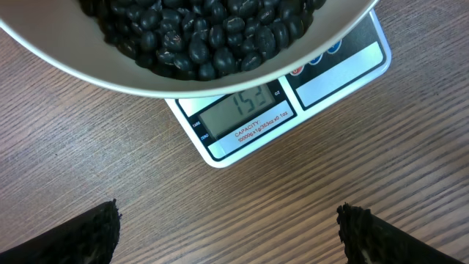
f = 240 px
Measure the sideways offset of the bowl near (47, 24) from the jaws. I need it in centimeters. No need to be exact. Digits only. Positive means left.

+9

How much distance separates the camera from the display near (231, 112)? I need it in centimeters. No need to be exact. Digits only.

17

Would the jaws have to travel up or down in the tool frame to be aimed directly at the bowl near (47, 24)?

up

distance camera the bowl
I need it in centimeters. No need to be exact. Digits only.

12

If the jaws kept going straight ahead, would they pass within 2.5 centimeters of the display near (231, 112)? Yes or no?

Yes

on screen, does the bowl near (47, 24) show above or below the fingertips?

Above

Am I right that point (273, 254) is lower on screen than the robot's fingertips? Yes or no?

Yes

